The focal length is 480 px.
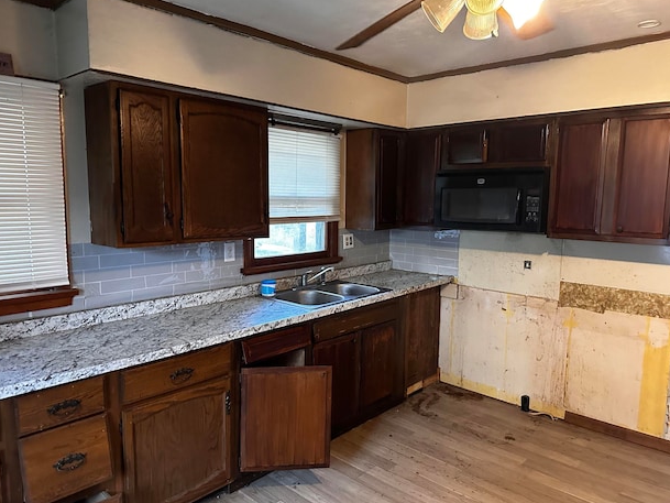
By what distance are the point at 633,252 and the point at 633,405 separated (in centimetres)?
102

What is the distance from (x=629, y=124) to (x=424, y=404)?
92.9 inches

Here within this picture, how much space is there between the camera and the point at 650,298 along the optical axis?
10.1 feet

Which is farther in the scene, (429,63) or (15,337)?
(429,63)

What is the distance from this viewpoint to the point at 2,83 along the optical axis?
2.12 meters

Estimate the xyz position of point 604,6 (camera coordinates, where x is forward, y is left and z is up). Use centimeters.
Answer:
(235, -131, 119)

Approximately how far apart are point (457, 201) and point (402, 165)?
1.86ft

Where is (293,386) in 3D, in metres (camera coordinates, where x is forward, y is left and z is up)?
(2.55, 0.22, -0.72)

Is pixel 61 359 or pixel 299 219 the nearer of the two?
pixel 61 359

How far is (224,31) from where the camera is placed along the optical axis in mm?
2539

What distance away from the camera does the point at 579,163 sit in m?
3.04

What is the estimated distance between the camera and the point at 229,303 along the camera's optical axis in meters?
3.01

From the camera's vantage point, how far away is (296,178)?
3.50 m

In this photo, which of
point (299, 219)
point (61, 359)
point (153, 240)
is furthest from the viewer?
point (299, 219)

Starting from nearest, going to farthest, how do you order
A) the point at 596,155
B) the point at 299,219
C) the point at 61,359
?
1. the point at 61,359
2. the point at 596,155
3. the point at 299,219

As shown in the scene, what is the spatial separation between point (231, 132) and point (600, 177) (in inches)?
88.2

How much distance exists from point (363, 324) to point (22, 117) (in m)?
2.22

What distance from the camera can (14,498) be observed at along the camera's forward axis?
180 cm

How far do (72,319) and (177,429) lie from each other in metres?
0.77

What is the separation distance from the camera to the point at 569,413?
3447 millimetres

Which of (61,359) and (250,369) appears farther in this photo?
(250,369)

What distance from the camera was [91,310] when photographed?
8.06 feet

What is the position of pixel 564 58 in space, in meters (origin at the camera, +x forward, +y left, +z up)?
(3.09, -1.47, 1.23)
